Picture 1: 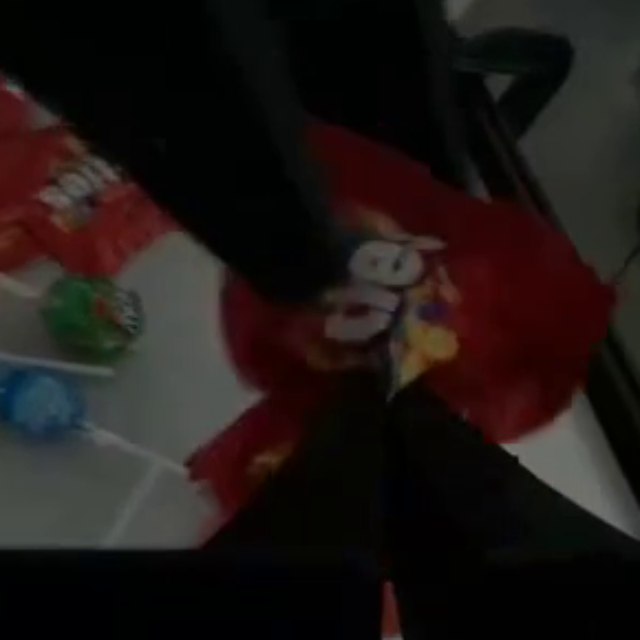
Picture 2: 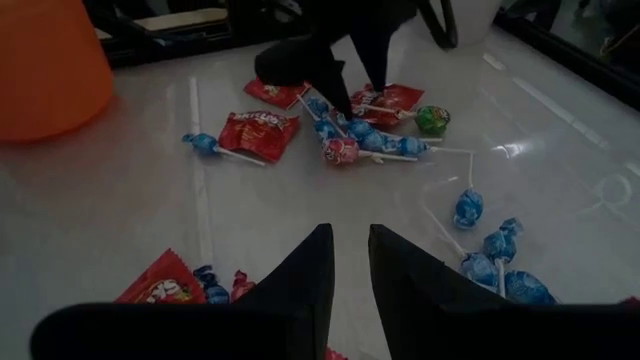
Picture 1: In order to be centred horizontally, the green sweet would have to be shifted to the right.
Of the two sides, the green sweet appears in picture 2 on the right.
